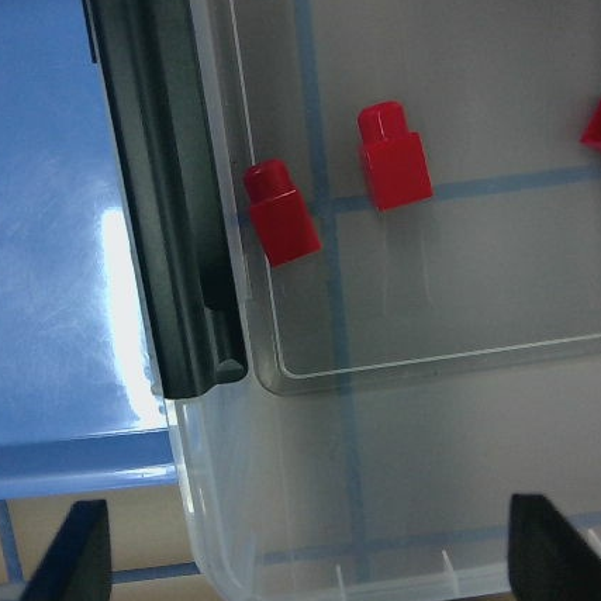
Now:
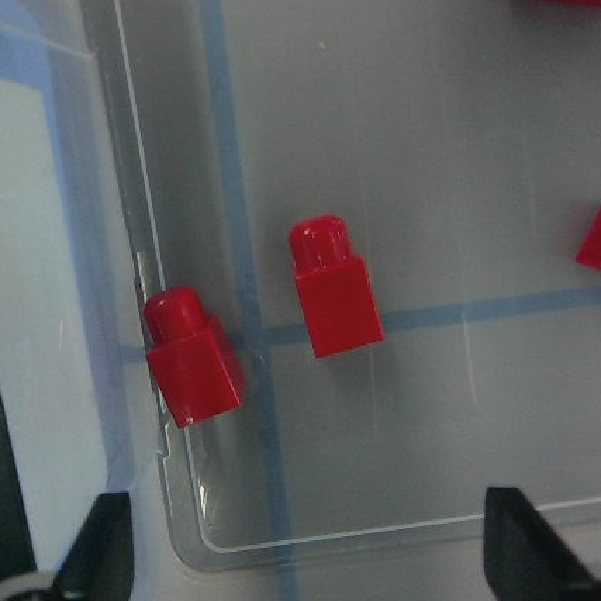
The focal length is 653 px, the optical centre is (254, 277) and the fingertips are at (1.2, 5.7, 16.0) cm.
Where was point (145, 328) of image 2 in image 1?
[242, 193]
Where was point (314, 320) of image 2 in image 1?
[378, 180]
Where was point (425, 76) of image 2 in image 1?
out of view
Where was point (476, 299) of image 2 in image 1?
[498, 175]
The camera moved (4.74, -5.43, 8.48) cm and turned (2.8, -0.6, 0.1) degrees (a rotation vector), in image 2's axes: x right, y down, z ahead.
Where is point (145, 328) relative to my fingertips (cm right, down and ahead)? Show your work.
Same point in image 1: (242, 193)
Lens distortion: small
Without the rotation = (242, 193) rotated by (-2.8, 0.6, -0.1) degrees = (249, 225)
Disparity in x = 249 − 145 = 104 px
Pixels from centre = 249 − 254 = -5 px
Depth = (focal length × move right − pixels from centre × move ahead) / disparity = (653 × 4.74 − (-5) × 8.48) / 104 = (3095.22 − (-42.4)) / 104 = 3137.62 / 104 = 30.2 cm
Right of the camera = (x − centre x) × depth / focal length = (145 − 254) × 30.2 / 653 = -5.0 cm
Down from the camera = (y − centre y) × depth / focal length = (328 − 277) × 30.2 / 653 = 2.4 cm
From the fingertips = (right, down, depth) − fingertips = (-5.0, 2.4, 30.2) − (1.2, 5.7, 16.0) = (-6.2, -3.3, 14.2) cm
Would closing now pinch that exact spot? no
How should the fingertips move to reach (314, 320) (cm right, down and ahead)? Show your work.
Same point in image 1: (378, 180)
Lens distortion: small
Without the rotation = (378, 180) rotated by (-2.8, 0.6, -0.1) degrees = (384, 212)
Disparity in y = 212 − 320 = -108 px
Pixels from centre = 212 − 277 = -65 px
Depth = (focal length × move down − pixels from centre × move ahead) / disparity = (653 × (-5.43) − (-65) × 8.48) / (-108) = (-3545.79 − (-551.2)) / (-108) = -2994.59 / (-108) = 27.7 cm
Right of the camera = (x − centre x) × depth / focal length = (314 − 254) × 27.7 / 653 = 2.5 cm
Down from the camera = (y − centre y) × depth / focal length = (320 − 277) × 27.7 / 653 = 1.8 cm
From the fingertips = (right, down, depth) − fingertips = (2.5, 1.8, 27.7) − (1.2, 5.7, 16.0) = (1.3, -3.9, 11.7) cm
Would closing now pinch that exact spot? no
